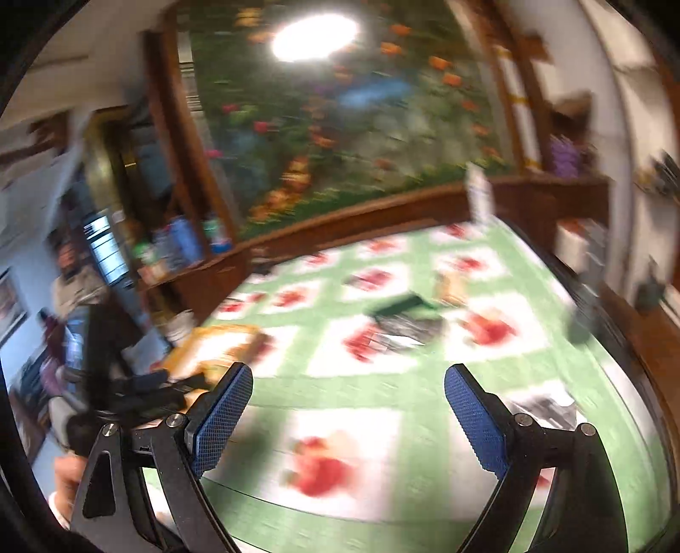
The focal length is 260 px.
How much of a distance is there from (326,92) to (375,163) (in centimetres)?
49.9

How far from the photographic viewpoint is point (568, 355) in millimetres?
232

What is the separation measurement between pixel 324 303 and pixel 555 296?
1.452 feet

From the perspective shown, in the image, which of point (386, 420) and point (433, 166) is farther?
point (433, 166)

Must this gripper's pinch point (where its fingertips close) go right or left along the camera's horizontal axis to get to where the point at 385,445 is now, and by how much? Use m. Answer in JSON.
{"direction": "right", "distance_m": 0.039}

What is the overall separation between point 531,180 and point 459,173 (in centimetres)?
41.2

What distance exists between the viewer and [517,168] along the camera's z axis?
43.50 inches

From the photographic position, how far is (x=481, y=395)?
8.3 cm

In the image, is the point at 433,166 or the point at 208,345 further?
the point at 433,166

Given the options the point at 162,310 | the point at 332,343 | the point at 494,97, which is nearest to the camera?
the point at 332,343

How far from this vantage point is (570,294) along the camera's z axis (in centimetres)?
30.2

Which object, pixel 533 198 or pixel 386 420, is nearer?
pixel 386 420

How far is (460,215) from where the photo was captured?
1.280 metres

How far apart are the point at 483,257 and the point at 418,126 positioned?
3.505 ft

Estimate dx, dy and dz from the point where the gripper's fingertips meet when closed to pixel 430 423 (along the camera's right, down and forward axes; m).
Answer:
(0.088, 0.103, 0.116)

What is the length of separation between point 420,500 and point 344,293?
42.8cm

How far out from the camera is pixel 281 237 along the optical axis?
1516mm

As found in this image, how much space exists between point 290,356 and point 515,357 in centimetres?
34.2

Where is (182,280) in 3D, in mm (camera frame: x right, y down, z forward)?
(-1194, -90, 1633)

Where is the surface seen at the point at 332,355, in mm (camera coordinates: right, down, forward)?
(-21, 96, 393)

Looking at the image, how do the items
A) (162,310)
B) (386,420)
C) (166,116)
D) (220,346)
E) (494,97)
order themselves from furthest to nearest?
(162,310), (166,116), (494,97), (220,346), (386,420)

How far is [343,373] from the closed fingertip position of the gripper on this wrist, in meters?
0.238

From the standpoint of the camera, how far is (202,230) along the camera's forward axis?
1597 mm

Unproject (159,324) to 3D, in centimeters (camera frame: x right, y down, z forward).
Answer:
(-182.5, 30.6, 206.3)

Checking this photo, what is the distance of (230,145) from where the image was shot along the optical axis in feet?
4.340

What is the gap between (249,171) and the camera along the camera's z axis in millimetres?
1408

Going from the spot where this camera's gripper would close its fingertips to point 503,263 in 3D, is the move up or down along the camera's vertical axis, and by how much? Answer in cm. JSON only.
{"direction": "up", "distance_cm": 9.4}
